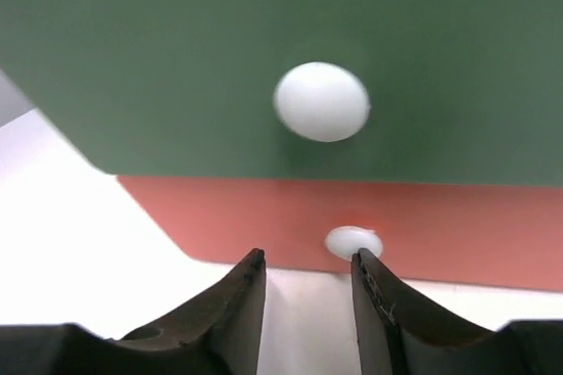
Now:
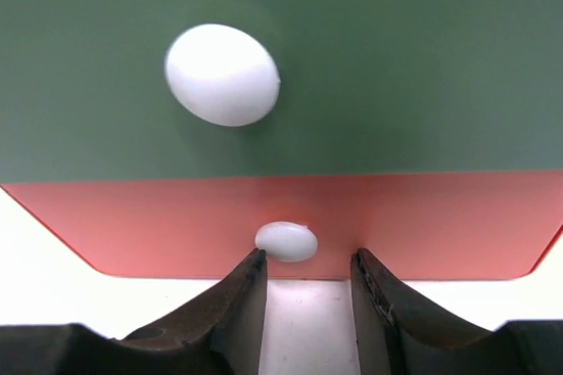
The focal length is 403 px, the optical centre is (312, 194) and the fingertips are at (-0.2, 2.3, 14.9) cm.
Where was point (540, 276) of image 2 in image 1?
out of view
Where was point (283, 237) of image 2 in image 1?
[350, 240]
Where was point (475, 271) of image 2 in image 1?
[531, 282]
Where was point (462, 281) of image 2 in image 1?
[518, 290]
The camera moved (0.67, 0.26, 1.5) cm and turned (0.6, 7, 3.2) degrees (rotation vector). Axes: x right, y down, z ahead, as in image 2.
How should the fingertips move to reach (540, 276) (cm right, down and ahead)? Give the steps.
Same point in image 1: out of view, so can't triangulate
Estimated depth ≈ 15.8 cm
Right of the camera = (x − centre x) × depth / focal length = (540 − 312) × 15.8 / 403 = 8.9 cm
Down from the camera = (y − centre y) × depth / focal length = (276 − 194) × 15.8 / 403 = 3.2 cm
Offset = (right, down, depth) − fingertips = (8.9, 3.2, 15.8) − (-0.2, 2.3, 14.9) = (9.1, 0.9, 0.9) cm
Is that point where the fingertips would close? no
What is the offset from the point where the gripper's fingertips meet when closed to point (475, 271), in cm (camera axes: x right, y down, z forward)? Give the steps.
Same point in image 1: (531, 282)
Lens distortion: small
With the camera's turn undone = (531, 282) rotated by (-0.6, -7, -3.2) degrees = (476, 271)
Parallax in x = 476 − 475 = 1 px, too small to triangulate
Estimated depth ≈ 15.0 cm
Right of the camera = (x − centre x) × depth / focal length = (475 − 312) × 15.0 / 403 = 6.1 cm
Down from the camera = (y − centre y) × depth / focal length = (271 − 194) × 15.0 / 403 = 2.9 cm
Offset = (right, down, depth) − fingertips = (6.1, 2.9, 15.0) − (-0.2, 2.3, 14.9) = (6.3, 0.6, 0.1) cm
Is that point where the fingertips would close? no
